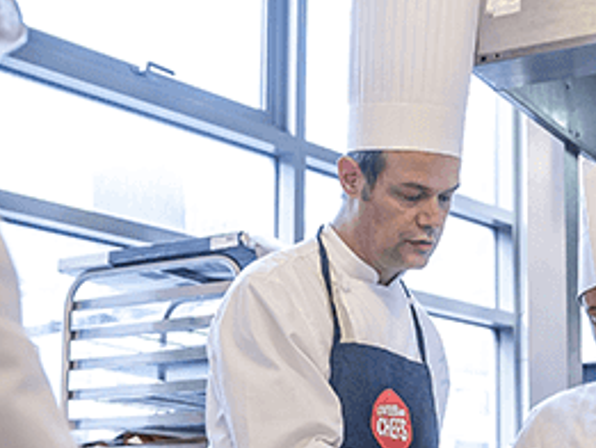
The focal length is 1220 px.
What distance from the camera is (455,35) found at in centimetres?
234

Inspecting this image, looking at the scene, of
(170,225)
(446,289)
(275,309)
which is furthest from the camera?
(446,289)

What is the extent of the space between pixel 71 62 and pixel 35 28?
15 centimetres

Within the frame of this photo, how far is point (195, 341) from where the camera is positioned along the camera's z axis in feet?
12.3

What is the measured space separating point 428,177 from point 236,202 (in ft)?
8.04

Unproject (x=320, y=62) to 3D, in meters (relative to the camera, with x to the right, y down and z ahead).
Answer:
(0.10, -0.66, 5.16)

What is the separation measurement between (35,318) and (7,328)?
3.23 meters

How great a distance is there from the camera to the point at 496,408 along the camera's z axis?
6078 mm

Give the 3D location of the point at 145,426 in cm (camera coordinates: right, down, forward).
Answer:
(-43, 58, 349)

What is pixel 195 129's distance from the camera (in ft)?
14.8

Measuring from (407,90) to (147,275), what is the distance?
148cm

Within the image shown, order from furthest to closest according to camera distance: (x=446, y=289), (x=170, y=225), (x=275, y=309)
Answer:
(x=446, y=289)
(x=170, y=225)
(x=275, y=309)

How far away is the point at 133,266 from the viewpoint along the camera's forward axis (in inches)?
137

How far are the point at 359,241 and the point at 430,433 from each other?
0.39m

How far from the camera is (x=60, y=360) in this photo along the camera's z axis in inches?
146

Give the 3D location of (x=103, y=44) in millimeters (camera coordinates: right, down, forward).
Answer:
(-629, -580, 4164)

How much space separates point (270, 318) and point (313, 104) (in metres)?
3.08

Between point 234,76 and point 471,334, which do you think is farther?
point 471,334

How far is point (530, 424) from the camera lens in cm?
240

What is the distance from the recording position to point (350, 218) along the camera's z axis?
2.36 meters

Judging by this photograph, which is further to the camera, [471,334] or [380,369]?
[471,334]

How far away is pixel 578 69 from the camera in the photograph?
2.16 m
